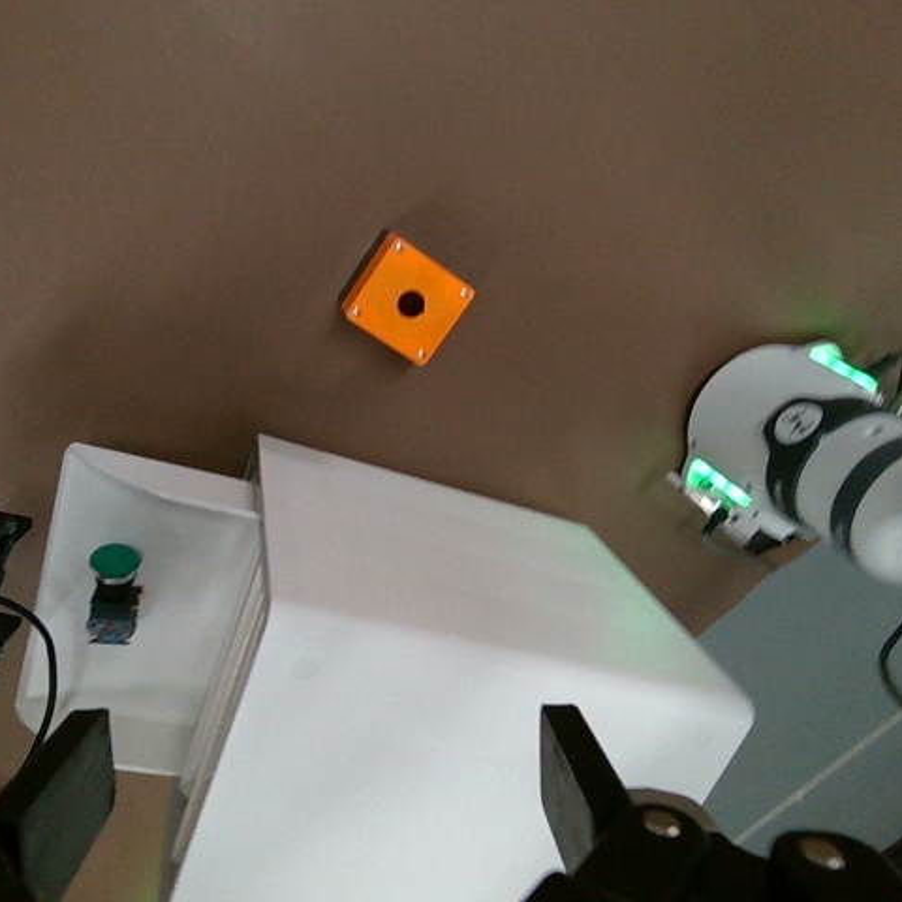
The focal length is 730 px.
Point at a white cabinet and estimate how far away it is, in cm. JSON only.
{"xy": [465, 698], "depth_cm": 44.0}
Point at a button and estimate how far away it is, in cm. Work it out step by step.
Location: (113, 587)
Edge pixels: (112, 644), (118, 543)
Span in pixels = sqrt((118 - 112)^2 + (644 - 543)^2) = 101 px
Actual span ≈ 8.5 cm
Distance from the camera = focal length * actual span / span in pixels = 730 * 8.5 / 101 = 61.4 cm
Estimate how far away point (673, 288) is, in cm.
66.3
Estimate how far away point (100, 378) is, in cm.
61.8
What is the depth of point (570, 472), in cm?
73.0
